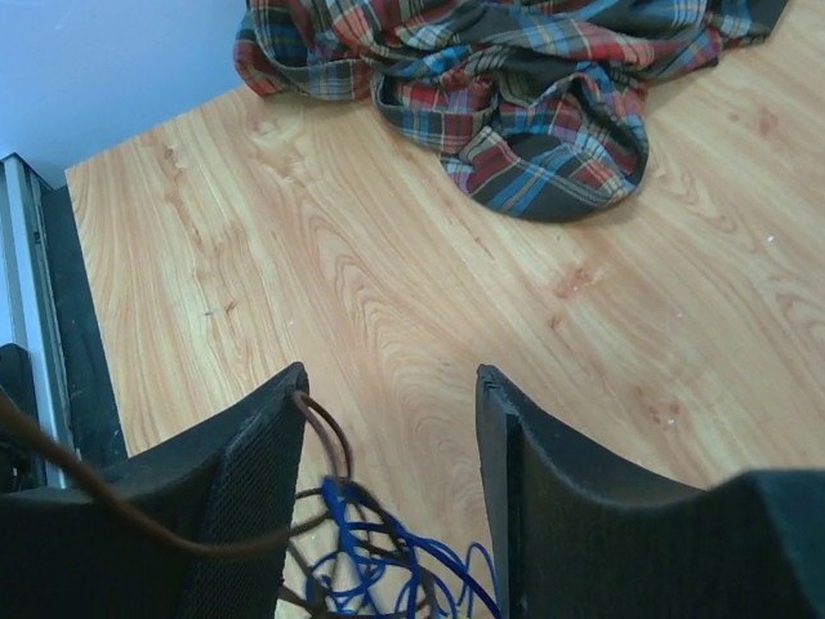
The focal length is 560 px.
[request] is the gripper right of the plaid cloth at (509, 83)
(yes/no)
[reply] No
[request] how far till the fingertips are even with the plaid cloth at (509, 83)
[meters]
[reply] 0.274 meters
